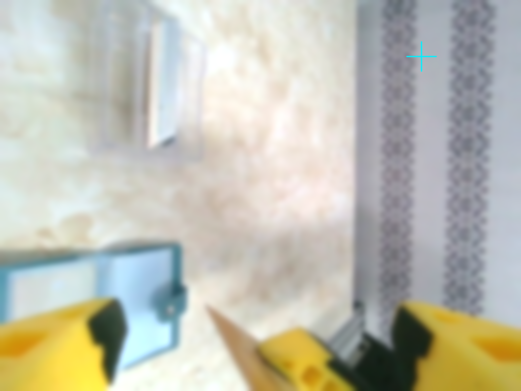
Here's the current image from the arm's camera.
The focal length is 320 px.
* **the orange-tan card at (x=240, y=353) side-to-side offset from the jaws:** left: 9mm
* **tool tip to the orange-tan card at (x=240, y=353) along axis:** 49mm
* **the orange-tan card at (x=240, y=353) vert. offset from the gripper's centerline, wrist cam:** down: 79mm
